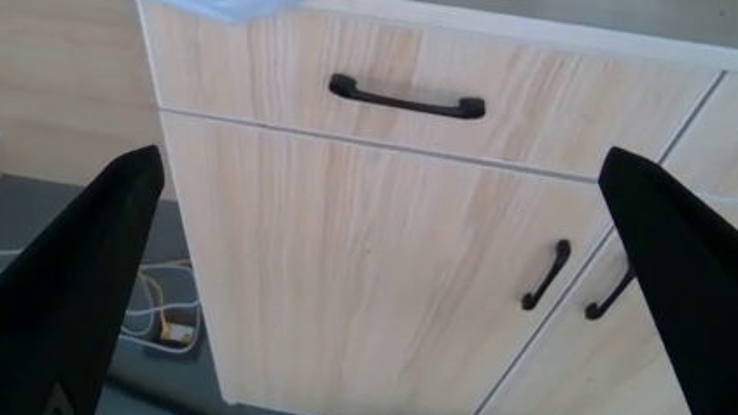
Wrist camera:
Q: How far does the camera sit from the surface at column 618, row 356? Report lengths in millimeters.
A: ~741mm.
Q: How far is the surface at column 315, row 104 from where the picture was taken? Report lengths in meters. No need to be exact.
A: ~0.49m.
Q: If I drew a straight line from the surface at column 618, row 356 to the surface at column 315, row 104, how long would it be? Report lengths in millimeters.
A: ~512mm.
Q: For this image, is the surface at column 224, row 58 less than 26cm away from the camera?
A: No.
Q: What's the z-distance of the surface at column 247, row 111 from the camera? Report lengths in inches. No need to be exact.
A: ~20in.
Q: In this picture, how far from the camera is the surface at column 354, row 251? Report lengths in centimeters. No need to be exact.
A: ~65cm.
